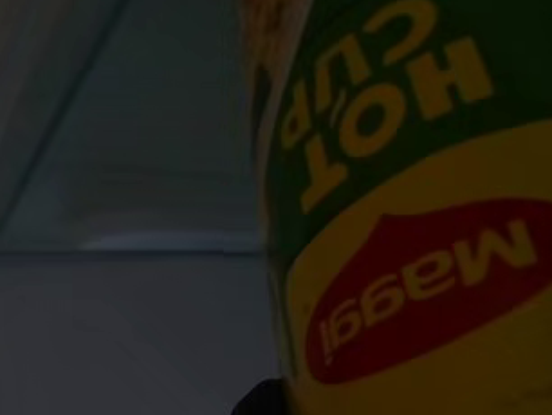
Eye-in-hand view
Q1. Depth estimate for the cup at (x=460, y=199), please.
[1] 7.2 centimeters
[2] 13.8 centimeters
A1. 1

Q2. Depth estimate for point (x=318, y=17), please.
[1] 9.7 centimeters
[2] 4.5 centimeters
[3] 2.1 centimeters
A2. 1

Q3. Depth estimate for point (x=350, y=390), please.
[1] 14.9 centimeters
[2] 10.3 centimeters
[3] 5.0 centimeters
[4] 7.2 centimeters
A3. 4

